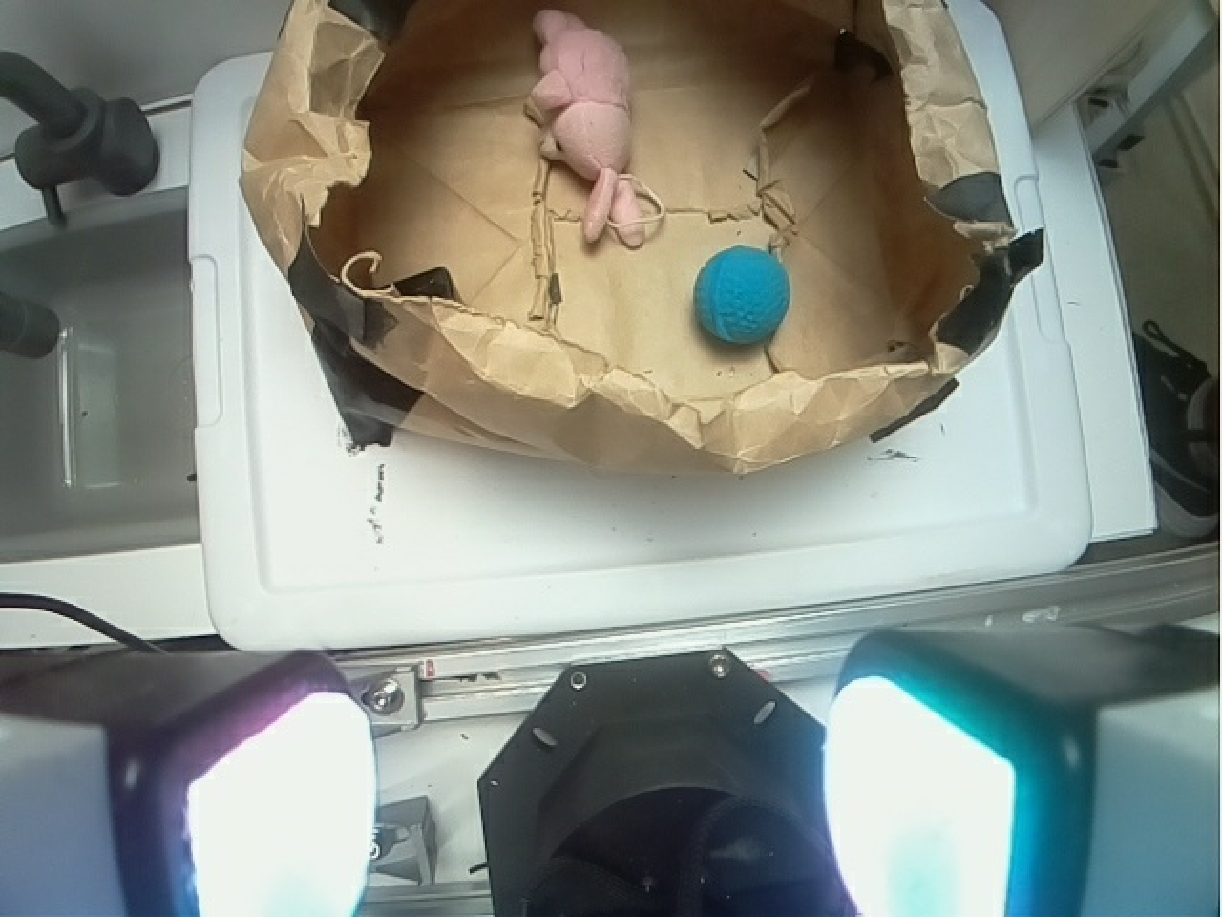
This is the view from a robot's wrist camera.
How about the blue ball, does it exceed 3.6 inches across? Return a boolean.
false
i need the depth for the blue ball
Close to 10.3 inches.
